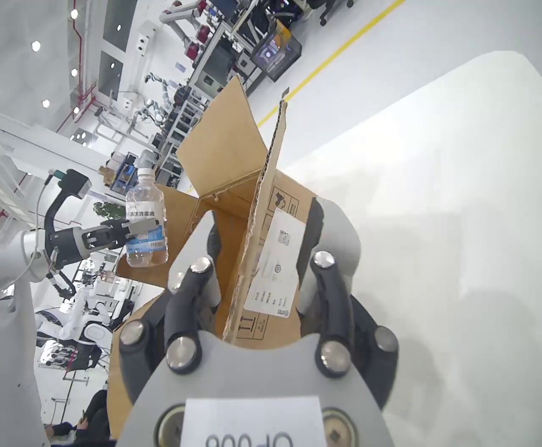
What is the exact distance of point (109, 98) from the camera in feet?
19.37

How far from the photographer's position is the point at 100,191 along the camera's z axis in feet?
16.27

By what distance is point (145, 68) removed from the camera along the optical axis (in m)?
5.35

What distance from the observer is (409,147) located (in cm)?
28.3

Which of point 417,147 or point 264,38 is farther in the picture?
point 264,38

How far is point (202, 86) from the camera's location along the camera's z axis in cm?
318.2

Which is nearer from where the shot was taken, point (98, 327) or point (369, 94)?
point (369, 94)

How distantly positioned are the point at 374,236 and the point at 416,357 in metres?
0.15

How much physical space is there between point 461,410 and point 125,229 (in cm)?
45.2

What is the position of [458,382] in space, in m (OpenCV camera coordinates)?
(0.182, 0.153, 0.165)

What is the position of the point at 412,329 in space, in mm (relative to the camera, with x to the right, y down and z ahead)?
(164, 123, 211)

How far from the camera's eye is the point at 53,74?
4.62 m

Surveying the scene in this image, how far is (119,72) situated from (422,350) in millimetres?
8065

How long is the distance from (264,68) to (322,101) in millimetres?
1332

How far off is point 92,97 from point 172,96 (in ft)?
9.68

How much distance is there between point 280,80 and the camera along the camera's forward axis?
95.91 inches

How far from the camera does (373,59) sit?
129.9cm

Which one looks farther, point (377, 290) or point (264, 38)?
point (264, 38)

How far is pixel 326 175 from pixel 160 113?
5.37 metres

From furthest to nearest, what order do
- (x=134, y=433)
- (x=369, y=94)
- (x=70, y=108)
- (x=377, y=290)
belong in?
(x=70, y=108) > (x=369, y=94) > (x=377, y=290) > (x=134, y=433)

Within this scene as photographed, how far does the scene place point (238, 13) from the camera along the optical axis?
2.33m

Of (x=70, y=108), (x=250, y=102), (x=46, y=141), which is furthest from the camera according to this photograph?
(x=70, y=108)

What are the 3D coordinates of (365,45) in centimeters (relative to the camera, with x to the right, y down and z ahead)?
(75.8, -126.5, 140.3)
